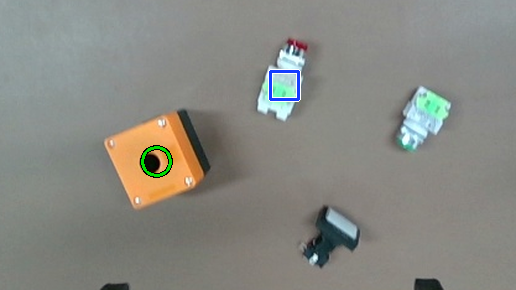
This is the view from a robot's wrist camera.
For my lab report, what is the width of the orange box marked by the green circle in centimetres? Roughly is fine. 9cm
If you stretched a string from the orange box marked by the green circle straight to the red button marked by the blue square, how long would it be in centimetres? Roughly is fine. 15cm
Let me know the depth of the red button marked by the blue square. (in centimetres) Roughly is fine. 50cm
